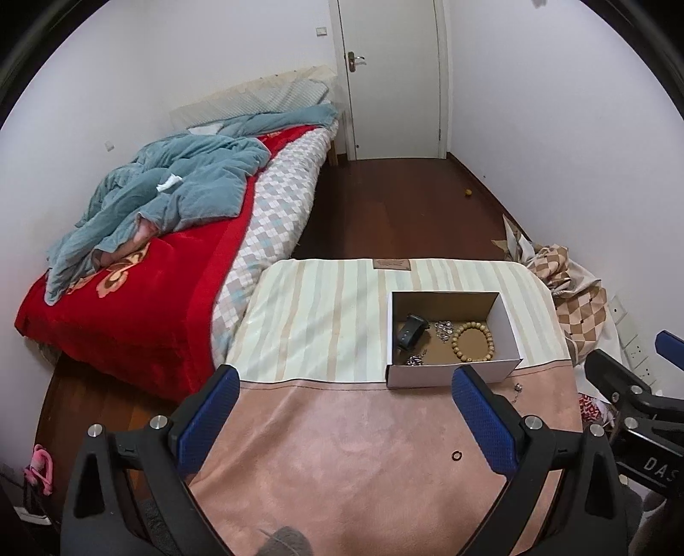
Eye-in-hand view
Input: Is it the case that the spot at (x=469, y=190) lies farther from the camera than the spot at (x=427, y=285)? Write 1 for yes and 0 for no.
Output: 1
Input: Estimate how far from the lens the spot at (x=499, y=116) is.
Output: approximately 112.4 centimeters
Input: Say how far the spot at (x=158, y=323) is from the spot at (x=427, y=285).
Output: approximately 52.7 centimeters
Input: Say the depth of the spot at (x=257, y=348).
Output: approximately 41.3 centimeters
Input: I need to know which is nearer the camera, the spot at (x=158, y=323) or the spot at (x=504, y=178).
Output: the spot at (x=158, y=323)
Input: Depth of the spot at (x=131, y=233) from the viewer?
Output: approximately 59.6 centimeters
